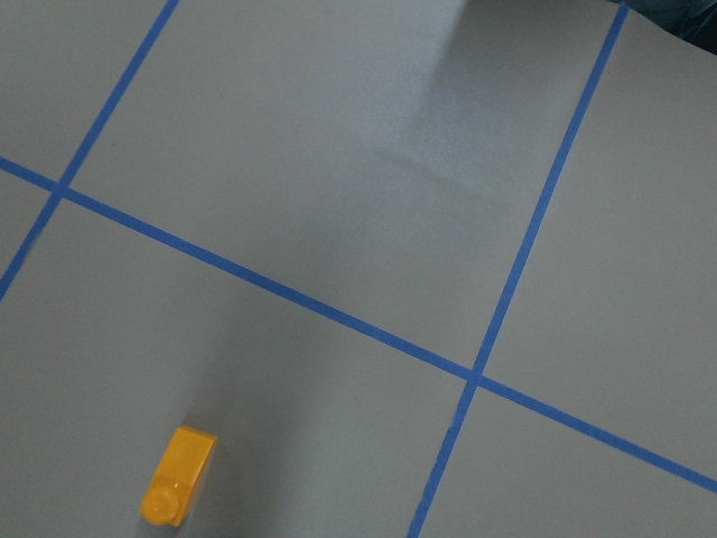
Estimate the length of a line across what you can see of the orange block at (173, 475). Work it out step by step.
Real size ~ 3.4 cm
Opposite edges: (157, 468), (198, 486)
Size in pixels = sqrt((198 - 157)**2 + (486 - 468)**2) = 45 px
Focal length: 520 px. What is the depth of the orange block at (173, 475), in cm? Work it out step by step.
Distance from the camera = focal length * real size / size in pixels = 520 * 3.4 / 45 = 39.3 cm
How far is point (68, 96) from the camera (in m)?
0.469
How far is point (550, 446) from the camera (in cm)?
45.1
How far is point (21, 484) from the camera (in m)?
0.412
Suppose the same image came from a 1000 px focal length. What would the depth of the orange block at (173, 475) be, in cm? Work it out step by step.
Distance from the camera = focal length * real size / size in pixels = 1000 * 3.4 / 45 = 75.6 cm
